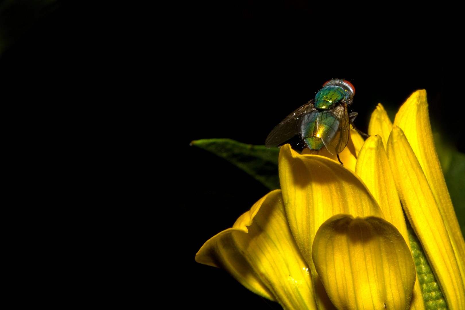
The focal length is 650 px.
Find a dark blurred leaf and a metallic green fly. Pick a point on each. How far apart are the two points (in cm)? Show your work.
Dark blurred leaf: pixel (246, 158), depth ~ 7.1 cm
Metallic green fly: pixel (320, 120), depth ~ 7.2 cm
Gap across the image ~ 0.9 cm
Depth gap = 7.2 - 7.1 = 0.1 cm
Straight-line distance = sqrt(gap across the image**2 + depth gap**2) = sqrt(0.9**2 + 0.1**2) = 0.9 cm
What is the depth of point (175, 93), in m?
0.09
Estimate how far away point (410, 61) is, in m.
0.08
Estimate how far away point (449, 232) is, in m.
0.06
